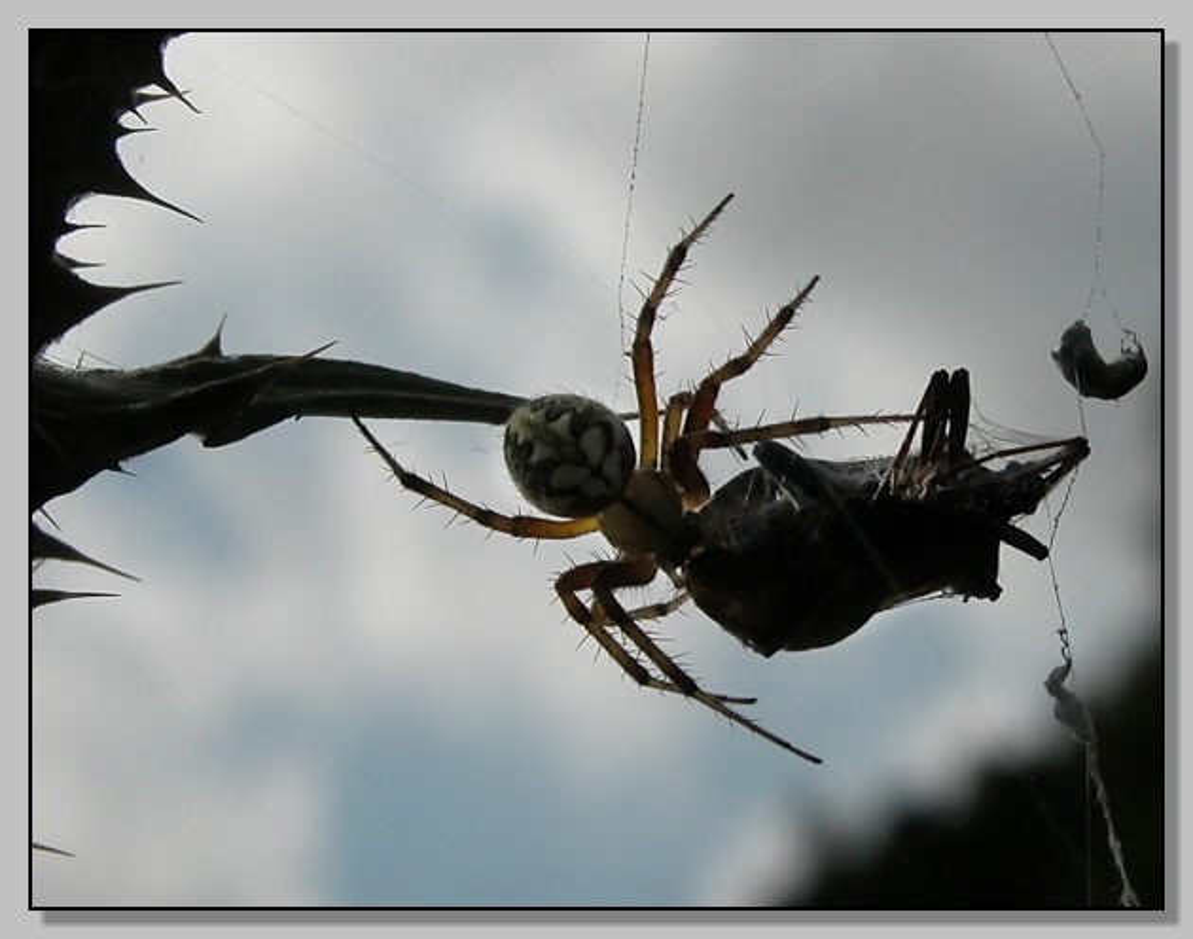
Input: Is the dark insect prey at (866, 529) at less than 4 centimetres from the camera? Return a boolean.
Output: false
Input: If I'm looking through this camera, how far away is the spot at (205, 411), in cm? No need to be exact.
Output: 8 centimetres
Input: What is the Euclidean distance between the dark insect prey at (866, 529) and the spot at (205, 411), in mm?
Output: 32 millimetres
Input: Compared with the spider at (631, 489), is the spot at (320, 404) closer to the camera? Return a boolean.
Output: true
